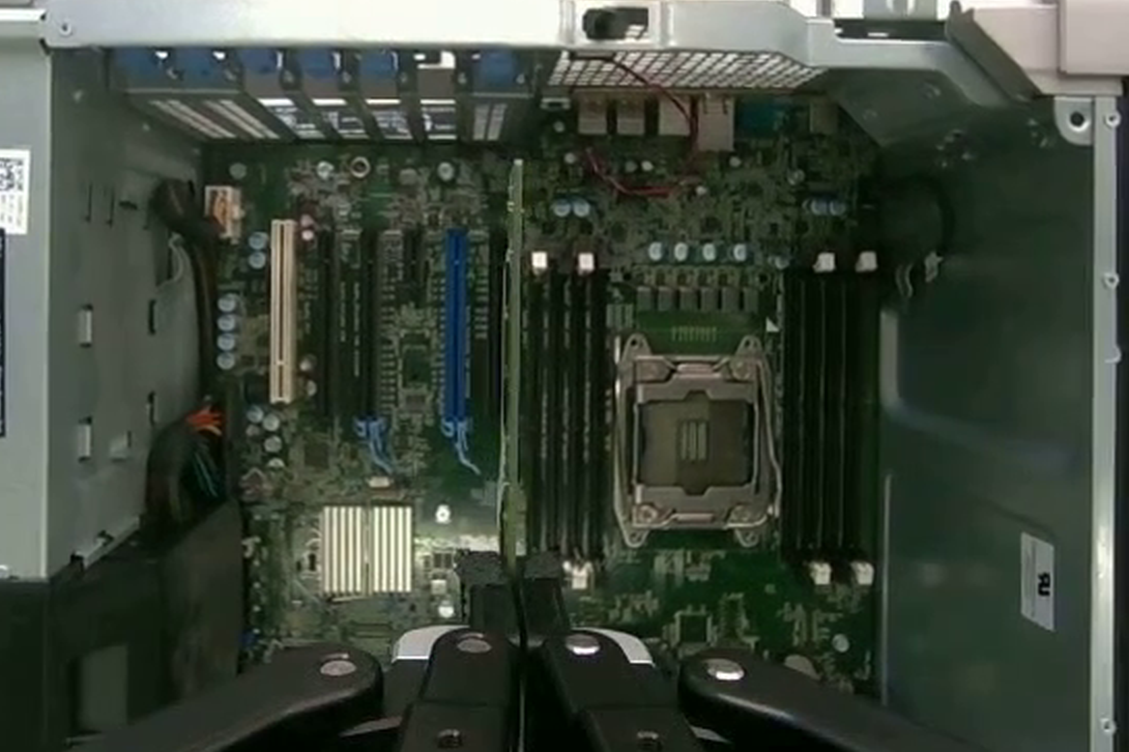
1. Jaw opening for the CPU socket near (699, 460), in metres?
Best guess: 0.076 metres.
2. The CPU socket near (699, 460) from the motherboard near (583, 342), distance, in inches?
3.2 inches
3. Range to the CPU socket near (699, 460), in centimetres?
The camera is 39.5 centimetres from the CPU socket near (699, 460).
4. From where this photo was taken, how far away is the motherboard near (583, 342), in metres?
The depth is 0.396 metres.
